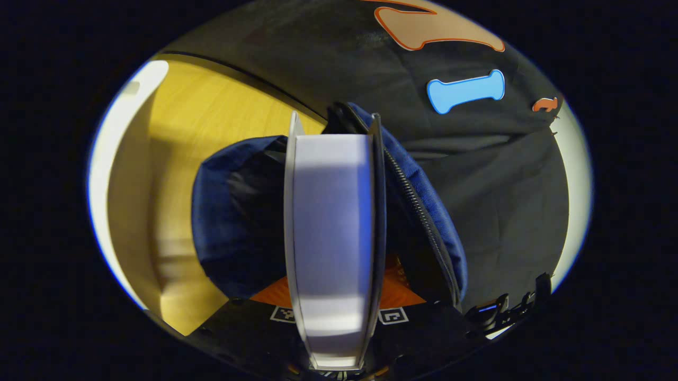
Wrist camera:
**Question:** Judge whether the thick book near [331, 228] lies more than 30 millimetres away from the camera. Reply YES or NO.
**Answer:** YES

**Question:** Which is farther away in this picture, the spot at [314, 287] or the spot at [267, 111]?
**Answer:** spot at [267, 111]

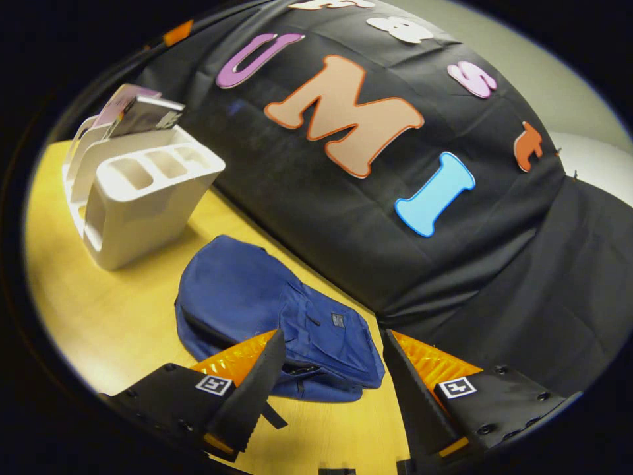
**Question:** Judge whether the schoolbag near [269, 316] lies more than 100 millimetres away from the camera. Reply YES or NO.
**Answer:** YES

